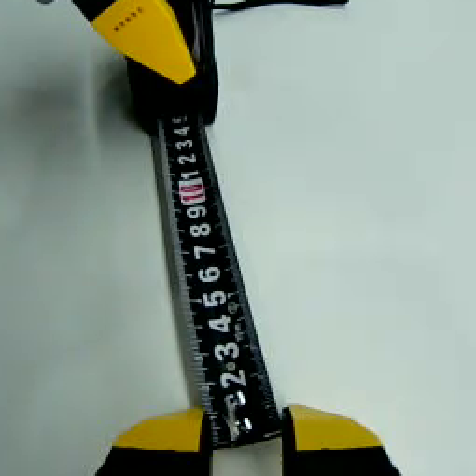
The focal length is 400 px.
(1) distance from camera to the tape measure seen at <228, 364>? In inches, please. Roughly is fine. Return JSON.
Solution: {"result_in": 5}
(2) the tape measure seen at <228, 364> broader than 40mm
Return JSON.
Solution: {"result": false}
